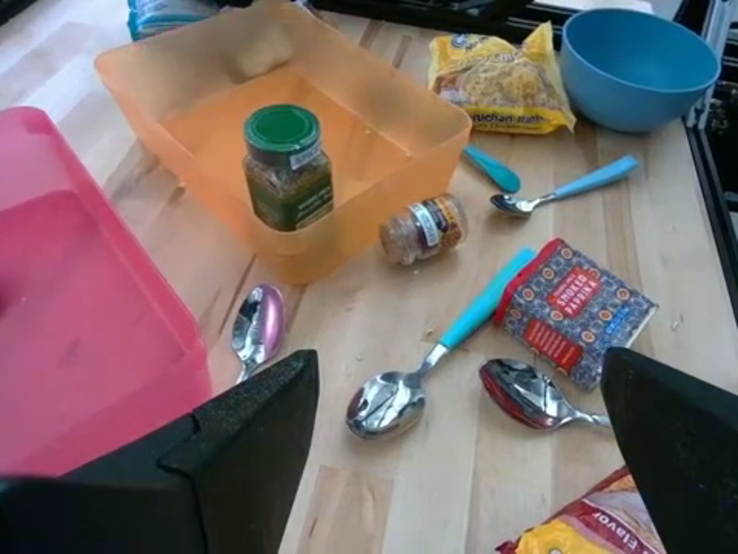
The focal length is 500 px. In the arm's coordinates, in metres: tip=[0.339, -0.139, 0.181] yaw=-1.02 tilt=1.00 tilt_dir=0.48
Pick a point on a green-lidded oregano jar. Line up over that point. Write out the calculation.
Green-lidded oregano jar: pixel (285, 163)
Going straight down, the gripper lands at: (396, 535)
Error right in the picture ≈ -0.077 m
Error up in the picture ≈ 0.175 m
Picture right, in the arm's axes = (cos(yaw), sin(yaw)) = (cos(-1.02), sin(-1.02)) = (0.523, -0.852)
Picture up, in the arm's axes = (-sin(yaw), cos(yaw)) = (0.852, 0.523)
Move = error right × picture right + error up × picture up = -0.077 × (0.523, -0.852) + 0.175 × (0.852, 0.523) = (0.109, 0.157) m
Target = tip + move = (0.339, -0.139) + (0.109, 0.157) = (0.448, 0.018) m
Distance to move = √(0.109² + 0.157²) = 0.191 m
Lined up already (within 0.02 m)? 0.191 ≥ 0.02, so no
